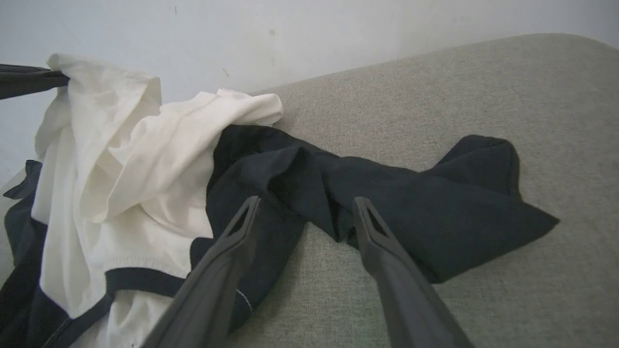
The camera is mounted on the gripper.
How far off is the spot at pixel (93, 294) from the white wall at (290, 29)? 0.449 m
how about the white wall at (290, 29), is it farther than 0.2 m from the camera Yes
How far away from the viewer does the spot at pixel (259, 311) sit? 0.149 m
How far away does the spot at pixel (93, 294) sit from the point where this was shot? 0.182 m
Estimate the real-world distance between the spot at pixel (399, 95) and the spot at pixel (323, 277). 0.205 m
